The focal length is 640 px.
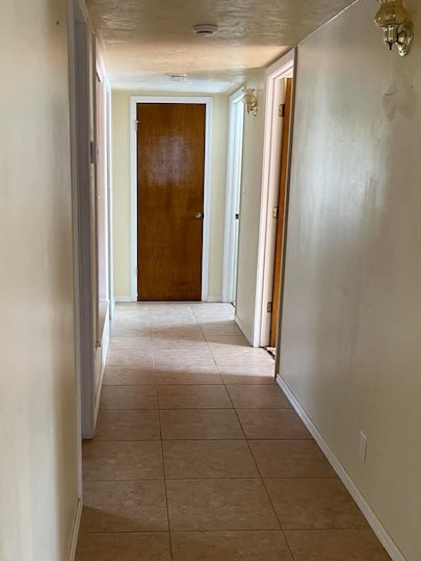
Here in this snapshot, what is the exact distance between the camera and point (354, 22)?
3.03 meters

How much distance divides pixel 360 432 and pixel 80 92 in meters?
2.05

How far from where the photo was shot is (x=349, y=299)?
9.84ft

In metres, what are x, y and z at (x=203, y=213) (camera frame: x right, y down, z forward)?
(-0.08, -0.71, 6.98)

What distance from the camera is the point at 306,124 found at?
3867 millimetres

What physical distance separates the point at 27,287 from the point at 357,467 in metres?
1.99

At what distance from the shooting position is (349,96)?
308cm

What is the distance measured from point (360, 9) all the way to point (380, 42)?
0.32 metres

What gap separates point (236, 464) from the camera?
10.4 feet

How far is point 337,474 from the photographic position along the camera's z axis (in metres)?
3.10

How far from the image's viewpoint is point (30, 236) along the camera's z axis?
56.9 inches

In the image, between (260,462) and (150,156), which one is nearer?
(260,462)

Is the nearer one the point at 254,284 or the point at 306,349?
the point at 306,349

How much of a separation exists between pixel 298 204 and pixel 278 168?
1.06 metres

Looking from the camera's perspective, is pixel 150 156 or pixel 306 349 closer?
pixel 306 349

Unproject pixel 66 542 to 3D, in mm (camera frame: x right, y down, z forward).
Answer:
(-503, 913, 2171)

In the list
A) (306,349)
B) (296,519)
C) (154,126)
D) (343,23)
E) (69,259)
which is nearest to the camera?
(69,259)

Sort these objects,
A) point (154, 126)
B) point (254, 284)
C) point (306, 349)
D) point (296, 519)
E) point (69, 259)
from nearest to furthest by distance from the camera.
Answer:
point (69, 259) → point (296, 519) → point (306, 349) → point (254, 284) → point (154, 126)

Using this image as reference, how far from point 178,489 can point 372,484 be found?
85 cm

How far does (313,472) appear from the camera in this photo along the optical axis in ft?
10.3

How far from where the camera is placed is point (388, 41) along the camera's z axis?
2.44m

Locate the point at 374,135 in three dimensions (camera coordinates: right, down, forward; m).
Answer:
(0.68, -0.59, 2.76)

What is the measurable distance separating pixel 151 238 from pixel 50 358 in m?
5.26
